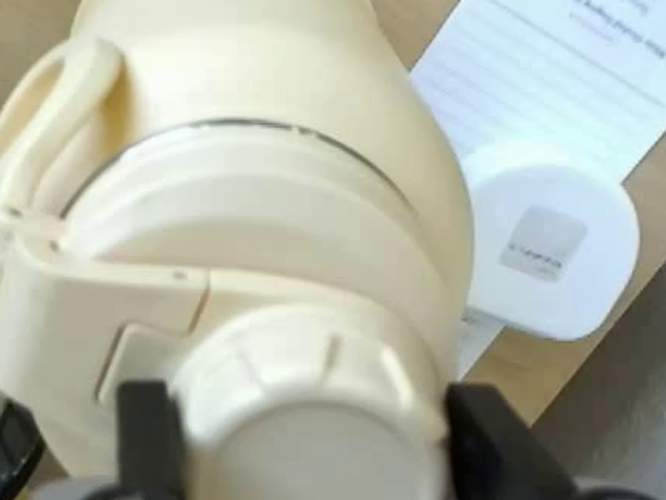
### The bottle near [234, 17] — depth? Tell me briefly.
The camera is separated from the bottle near [234, 17] by 0.210 meters.

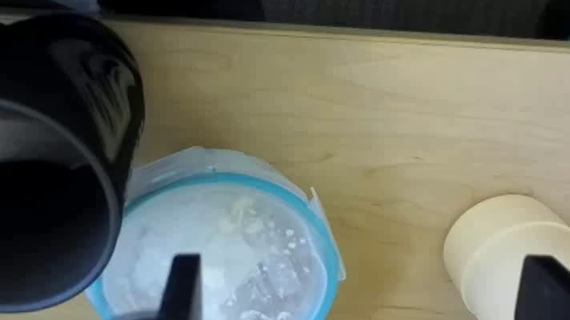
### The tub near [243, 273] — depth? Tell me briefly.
The camera is separated from the tub near [243, 273] by 0.385 meters.

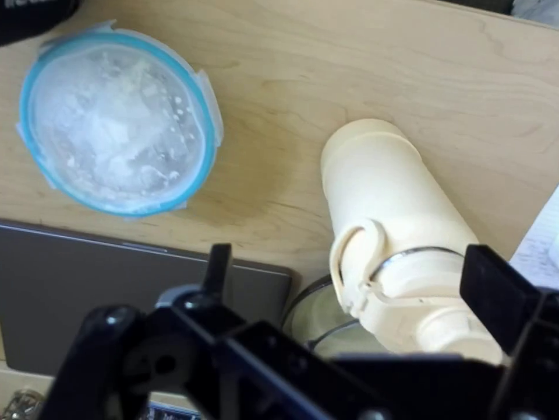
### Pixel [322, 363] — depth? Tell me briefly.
The camera is separated from pixel [322, 363] by 0.086 meters.

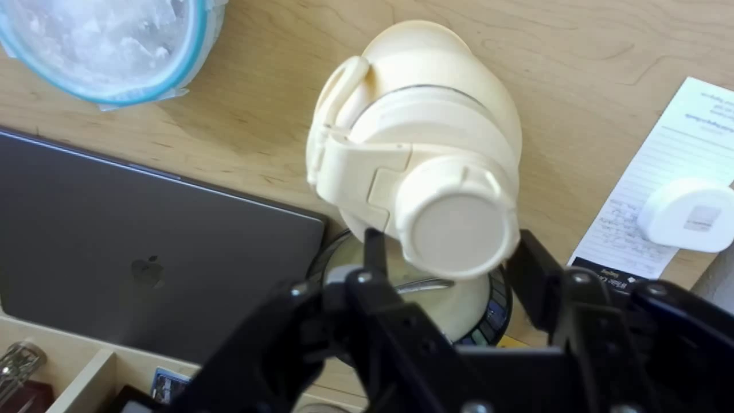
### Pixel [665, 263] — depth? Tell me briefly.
The camera is separated from pixel [665, 263] by 0.429 meters.

